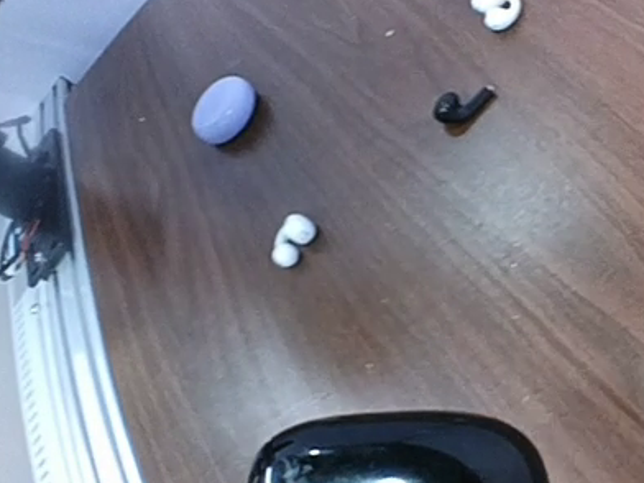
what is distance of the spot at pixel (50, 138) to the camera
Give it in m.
Roughly 0.569 metres
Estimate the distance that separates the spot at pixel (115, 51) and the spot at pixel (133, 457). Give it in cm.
Roughly 44.2 centimetres
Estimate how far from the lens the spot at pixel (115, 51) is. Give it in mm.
Roughly 574 millimetres
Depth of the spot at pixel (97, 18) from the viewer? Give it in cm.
Roughly 61.9 centimetres
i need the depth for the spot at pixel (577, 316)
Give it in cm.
Roughly 20.2 centimetres
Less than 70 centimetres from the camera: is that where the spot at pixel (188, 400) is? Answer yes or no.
Yes
